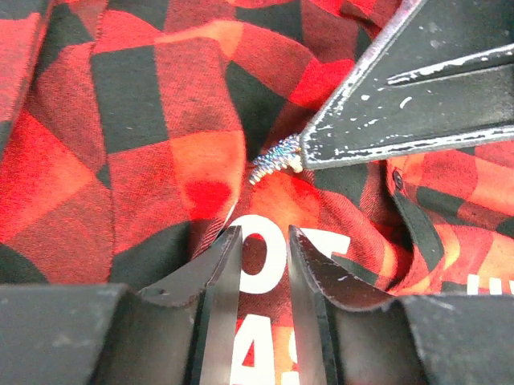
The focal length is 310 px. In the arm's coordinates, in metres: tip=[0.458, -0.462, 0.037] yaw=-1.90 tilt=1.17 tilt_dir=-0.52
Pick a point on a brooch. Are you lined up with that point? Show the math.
Brooch: at (274, 160)
Going straight down, the gripper lands at: (257, 235)
Error right in the image ≈ -0.002 m
Error up in the image ≈ 0.031 m
Image right, in the arm's axes = (cos(yaw), sin(yaw)) = (cos(-1.90), sin(-1.90)) = (-0.323, -0.946)
Image up, in the arm's axes = (-sin(yaw), cos(yaw)) = (0.946, -0.323)
Move = error right · image right + error up · image up = -0.002 · (-0.323, -0.946) + 0.031 · (0.946, -0.323) = (0.030, -0.008) m
New position = tip + move = (0.458, -0.462) + (0.030, -0.008) = (0.488, -0.470) m
Distance to move = √(0.030² + (-0.008)²) = 0.031 m
Lined up (within 0.02 m)? 0.031 ≥ 0.02, so no
